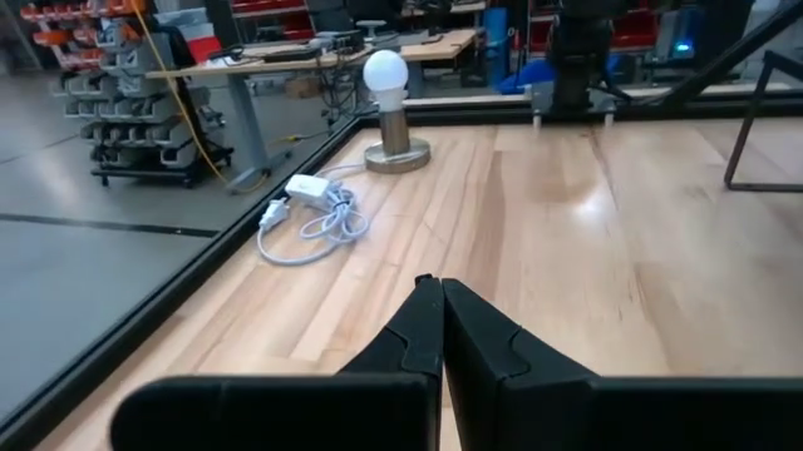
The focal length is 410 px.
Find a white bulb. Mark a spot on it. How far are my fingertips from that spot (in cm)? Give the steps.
Where the fingertips would meet: pixel (442, 300), depth ≈ 11.0 cm
White bulb: pixel (383, 70), depth ≈ 52.0 cm
Forward = object depth − fingertip depth = 52.0 − 11.0 = 41.0 cm
Right of the fingertips ≈ -3.8 cm
Down from the fingertips ≈ -22.2 cm
Straight-line distance = √(forward² + right² + down²) = √(41.0² + (-3.8)² + (-22.2)²) = 46.8 cm
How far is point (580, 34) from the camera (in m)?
0.58
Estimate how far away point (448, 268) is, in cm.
36.8
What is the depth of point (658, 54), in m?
3.47
